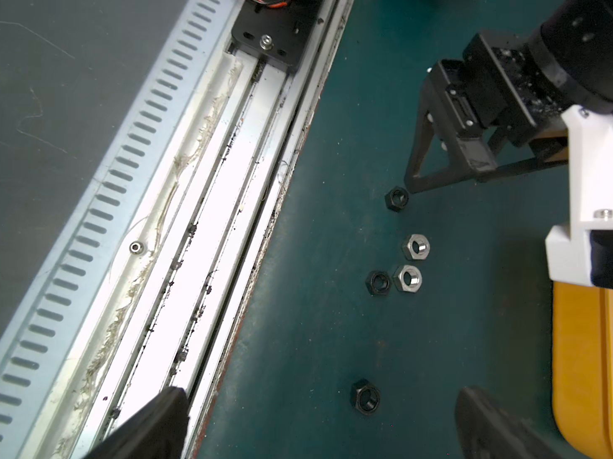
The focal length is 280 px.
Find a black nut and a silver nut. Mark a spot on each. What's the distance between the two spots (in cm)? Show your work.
Black nut: pixel (365, 395), depth: about 25.7 cm
Silver nut: pixel (415, 245), depth: about 29.9 cm
Difference in the image plane: about 14.1 cm
Depth difference = 29.9 - 25.7 = 4.2 cm
Total distance = sqrt(difference in the image plane^2 + depth difference^2) = sqrt(14.1^2 + 4.2^2) = 14.7 cm
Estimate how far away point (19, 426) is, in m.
0.19
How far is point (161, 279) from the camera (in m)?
0.23
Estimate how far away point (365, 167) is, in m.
0.30
